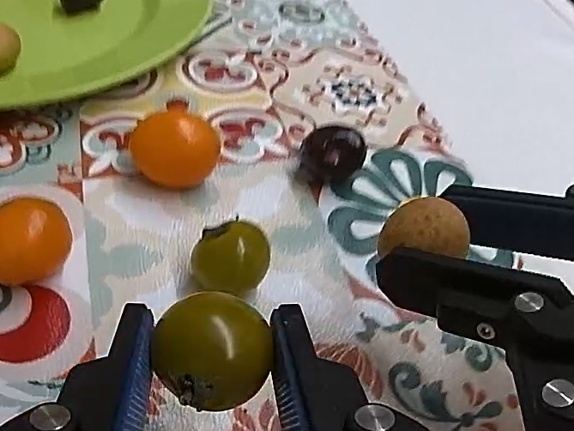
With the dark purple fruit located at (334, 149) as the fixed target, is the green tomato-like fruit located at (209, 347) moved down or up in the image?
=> Up.
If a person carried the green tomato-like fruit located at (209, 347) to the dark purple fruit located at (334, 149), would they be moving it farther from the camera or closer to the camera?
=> Farther.
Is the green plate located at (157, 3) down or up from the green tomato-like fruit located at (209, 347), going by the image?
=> Up.
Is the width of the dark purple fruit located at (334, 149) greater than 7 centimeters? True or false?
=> False.
